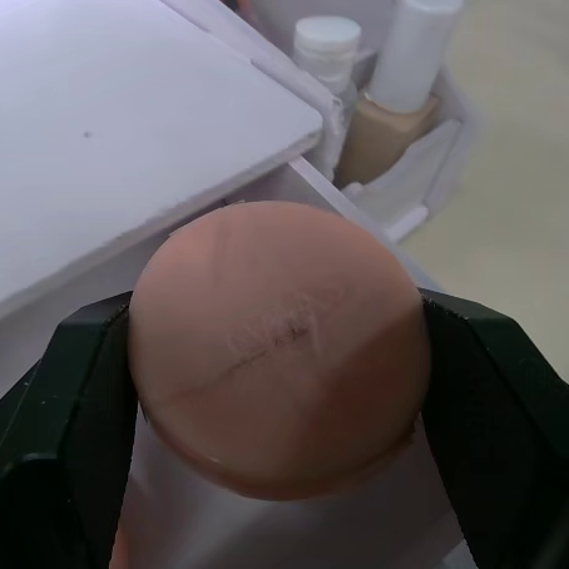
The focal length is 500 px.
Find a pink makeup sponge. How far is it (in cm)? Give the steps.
Location: (277, 342)
Edges: (129, 350), (429, 350)
Apparent size = 429 - 129 = 300 px
True size: about 5.0 cm
Depth = focal length * true size / apparent size = 500 * 5.0 / 300 = 8.3 cm
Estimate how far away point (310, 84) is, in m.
0.142
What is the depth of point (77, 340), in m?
0.072
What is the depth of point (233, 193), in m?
0.137
